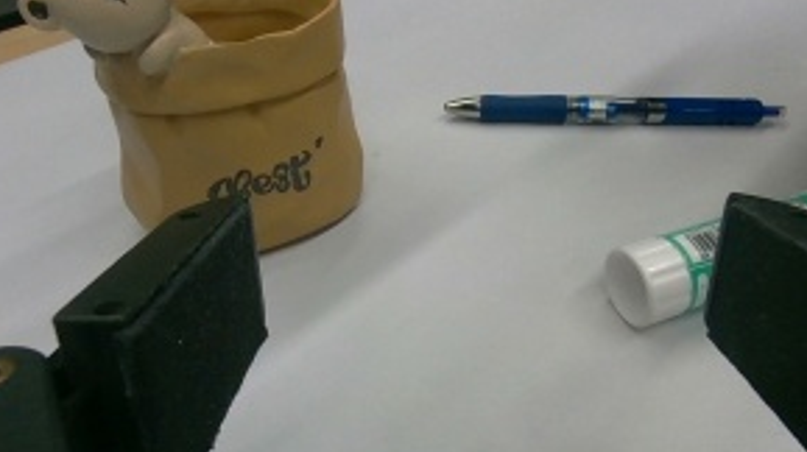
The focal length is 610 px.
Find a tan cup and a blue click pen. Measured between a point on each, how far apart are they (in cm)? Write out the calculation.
Tan cup: at (235, 126), depth ≈ 17.8 cm
Blue click pen: at (548, 110), depth ≈ 26.8 cm
Gap in the image plane ≈ 11.1 cm
Depth gap = 26.8 - 17.8 = 9.0 cm
Total distance = √(gap in the image plane² + depth gap²) = √(11.1² + 9.0²) = 14.3 cm
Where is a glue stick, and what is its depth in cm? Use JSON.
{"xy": [660, 266], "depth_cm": 17.6}
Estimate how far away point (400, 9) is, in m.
0.366
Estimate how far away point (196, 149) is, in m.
0.178
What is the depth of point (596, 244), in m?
0.217
